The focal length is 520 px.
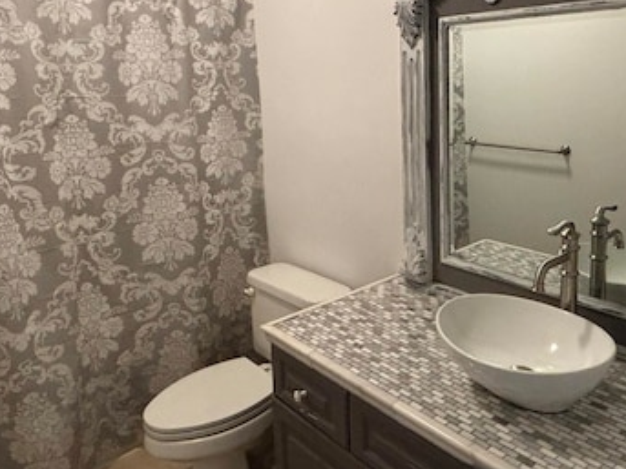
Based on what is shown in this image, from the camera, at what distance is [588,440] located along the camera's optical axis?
3.26ft

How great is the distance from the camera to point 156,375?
245cm

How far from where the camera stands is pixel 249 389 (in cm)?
205

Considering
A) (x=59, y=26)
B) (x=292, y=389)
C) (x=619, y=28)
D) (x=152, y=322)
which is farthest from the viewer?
(x=152, y=322)

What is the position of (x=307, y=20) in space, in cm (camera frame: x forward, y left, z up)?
(194, 2, 83)

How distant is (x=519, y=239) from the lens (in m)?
1.47

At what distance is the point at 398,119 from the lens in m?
1.68

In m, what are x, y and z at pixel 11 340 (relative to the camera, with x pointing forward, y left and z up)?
(2.04, 1.02, -0.34)

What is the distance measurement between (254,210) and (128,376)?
839mm

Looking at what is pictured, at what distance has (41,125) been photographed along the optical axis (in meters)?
1.95

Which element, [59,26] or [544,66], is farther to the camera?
[59,26]

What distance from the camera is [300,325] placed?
1555mm

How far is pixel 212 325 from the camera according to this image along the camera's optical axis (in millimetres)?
2537

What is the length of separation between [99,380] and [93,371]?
51 mm

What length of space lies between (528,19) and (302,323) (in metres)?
1.06

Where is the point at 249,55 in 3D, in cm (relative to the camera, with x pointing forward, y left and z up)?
(230, 28, 81)

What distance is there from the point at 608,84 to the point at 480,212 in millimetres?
524

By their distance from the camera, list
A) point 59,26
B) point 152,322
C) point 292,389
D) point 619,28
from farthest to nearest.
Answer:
point 152,322, point 59,26, point 292,389, point 619,28

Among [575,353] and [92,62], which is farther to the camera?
[92,62]

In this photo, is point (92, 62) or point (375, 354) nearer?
point (375, 354)

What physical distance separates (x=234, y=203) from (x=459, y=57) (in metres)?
1.30

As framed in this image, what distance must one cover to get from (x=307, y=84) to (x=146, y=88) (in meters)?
0.65

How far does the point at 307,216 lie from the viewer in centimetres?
223
